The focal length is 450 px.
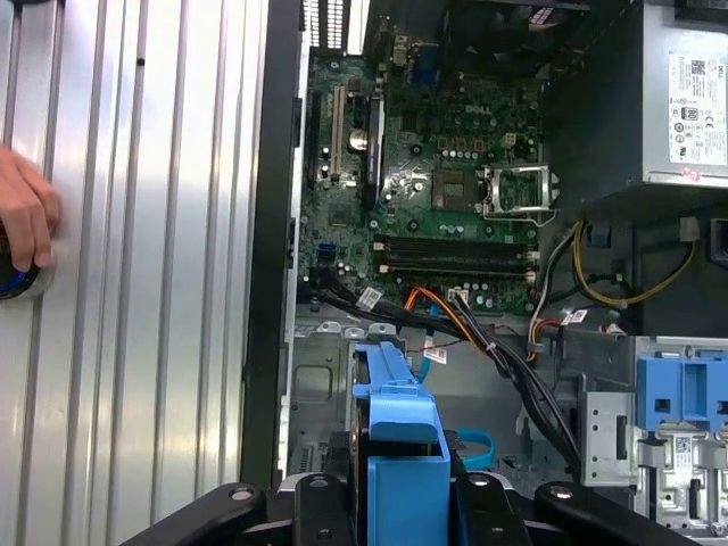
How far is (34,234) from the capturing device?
0.396 metres

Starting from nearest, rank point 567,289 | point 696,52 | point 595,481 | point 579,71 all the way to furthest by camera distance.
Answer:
point 595,481
point 696,52
point 579,71
point 567,289

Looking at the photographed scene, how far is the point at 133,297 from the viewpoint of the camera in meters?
0.433

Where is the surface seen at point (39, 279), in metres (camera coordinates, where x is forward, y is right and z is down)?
(0.415, -0.301, 0.000)

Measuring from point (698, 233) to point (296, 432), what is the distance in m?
0.396

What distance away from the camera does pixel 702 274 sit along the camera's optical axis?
370 millimetres

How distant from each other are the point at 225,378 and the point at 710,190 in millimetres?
428

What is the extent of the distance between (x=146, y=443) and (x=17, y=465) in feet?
0.383

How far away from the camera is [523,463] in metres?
0.442

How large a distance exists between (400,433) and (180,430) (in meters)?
0.372

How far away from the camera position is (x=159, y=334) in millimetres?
433

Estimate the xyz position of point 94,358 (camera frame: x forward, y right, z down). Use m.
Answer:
(0.426, -0.255, 0.076)

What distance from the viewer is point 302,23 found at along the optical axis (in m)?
0.284

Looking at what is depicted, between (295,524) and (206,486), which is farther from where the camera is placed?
(206,486)

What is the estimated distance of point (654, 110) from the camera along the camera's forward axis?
1.021 feet

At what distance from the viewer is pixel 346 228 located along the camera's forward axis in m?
0.433

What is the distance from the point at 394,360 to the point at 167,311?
32.8 centimetres

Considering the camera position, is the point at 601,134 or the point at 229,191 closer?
the point at 601,134

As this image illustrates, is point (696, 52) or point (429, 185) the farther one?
point (429, 185)

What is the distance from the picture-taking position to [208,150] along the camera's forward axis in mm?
447

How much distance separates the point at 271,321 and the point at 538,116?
355mm

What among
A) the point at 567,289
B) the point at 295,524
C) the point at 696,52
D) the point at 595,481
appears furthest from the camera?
the point at 567,289

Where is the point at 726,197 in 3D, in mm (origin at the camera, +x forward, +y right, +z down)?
(328, 268, -61)
